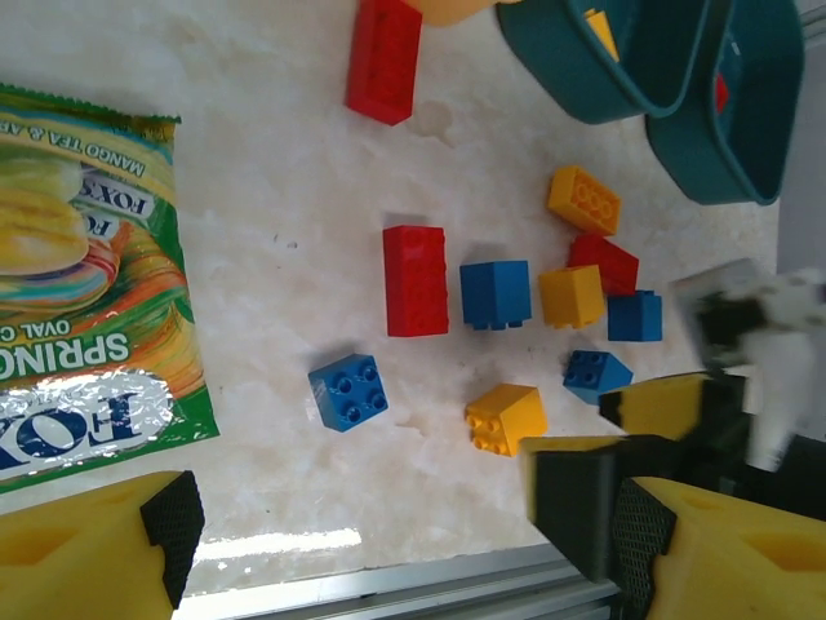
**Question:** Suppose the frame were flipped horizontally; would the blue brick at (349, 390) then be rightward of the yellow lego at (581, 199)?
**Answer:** yes

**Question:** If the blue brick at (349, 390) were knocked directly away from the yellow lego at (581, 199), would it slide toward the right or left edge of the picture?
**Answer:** left

